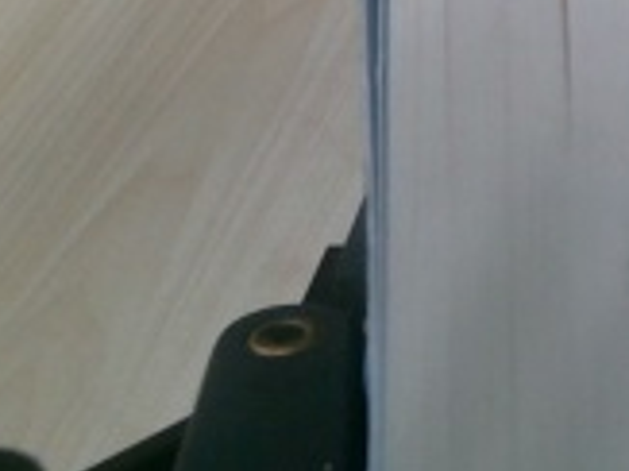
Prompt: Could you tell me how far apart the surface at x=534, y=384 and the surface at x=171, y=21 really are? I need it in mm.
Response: They're about 295 millimeters apart.

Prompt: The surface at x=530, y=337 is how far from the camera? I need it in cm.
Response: The camera is 6.4 centimeters from the surface at x=530, y=337.

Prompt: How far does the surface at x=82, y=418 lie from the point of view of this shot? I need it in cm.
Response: Roughly 30.8 centimeters from the viewpoint.

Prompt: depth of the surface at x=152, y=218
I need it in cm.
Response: It's roughly 31.8 centimeters from the lens.

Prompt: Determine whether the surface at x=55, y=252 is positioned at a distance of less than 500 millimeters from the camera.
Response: yes

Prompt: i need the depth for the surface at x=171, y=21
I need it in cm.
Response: Close to 33.4 centimeters.

